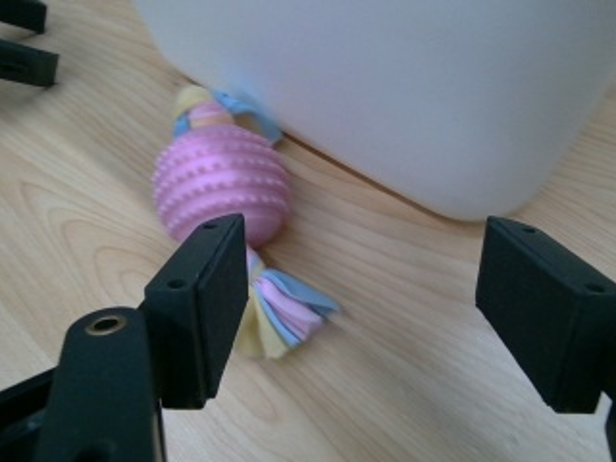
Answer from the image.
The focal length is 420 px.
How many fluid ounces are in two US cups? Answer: 16 fluid ounces
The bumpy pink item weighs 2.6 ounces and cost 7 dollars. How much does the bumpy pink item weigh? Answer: The bumpy pink item weighs 2.6 ounces.
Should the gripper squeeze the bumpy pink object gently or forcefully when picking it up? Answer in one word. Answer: Gently
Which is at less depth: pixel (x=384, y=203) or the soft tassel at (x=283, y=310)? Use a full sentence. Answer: Checking pixel (x=384, y=203) against the soft tassel at (x=283, y=310), the one with less depth is the soft tassel at (x=283, y=310).
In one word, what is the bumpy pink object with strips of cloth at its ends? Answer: Toy
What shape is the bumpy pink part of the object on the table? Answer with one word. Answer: Sphere
